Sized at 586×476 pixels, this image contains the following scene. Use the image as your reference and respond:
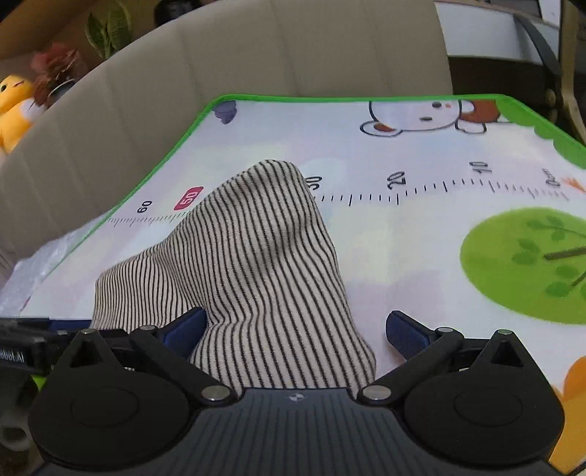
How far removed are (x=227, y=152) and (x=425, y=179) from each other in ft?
1.066

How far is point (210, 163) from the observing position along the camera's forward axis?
16.98 inches

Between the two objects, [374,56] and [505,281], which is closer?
[505,281]

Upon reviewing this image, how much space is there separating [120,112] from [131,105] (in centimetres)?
3.1

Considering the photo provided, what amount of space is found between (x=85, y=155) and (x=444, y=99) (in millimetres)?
752

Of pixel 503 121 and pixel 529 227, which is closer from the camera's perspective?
pixel 529 227

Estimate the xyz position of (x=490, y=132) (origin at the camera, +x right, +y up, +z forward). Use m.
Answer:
(0.285, 0.175, 0.300)

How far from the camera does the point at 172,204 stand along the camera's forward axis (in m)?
0.383

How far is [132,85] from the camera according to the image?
0.398m

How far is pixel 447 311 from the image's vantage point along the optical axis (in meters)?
0.147

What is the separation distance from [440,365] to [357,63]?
0.528 meters

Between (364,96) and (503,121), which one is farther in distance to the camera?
(364,96)

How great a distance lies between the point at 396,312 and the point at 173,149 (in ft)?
1.611

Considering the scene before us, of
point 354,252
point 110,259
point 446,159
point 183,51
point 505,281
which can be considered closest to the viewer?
point 505,281

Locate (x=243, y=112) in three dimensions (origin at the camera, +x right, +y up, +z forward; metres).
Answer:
(-0.099, 0.255, 0.452)

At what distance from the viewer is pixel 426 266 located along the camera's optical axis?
178 millimetres

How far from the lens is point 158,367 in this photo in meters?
0.063

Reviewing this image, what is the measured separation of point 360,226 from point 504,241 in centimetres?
12.4

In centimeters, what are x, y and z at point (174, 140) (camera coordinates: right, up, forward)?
(-24.7, 22.3, 47.8)

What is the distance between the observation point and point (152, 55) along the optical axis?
1.220ft

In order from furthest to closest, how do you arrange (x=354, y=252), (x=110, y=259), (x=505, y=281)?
(x=110, y=259) → (x=354, y=252) → (x=505, y=281)

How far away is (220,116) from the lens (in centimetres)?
45.3

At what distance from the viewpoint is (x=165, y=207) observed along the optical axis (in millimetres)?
382
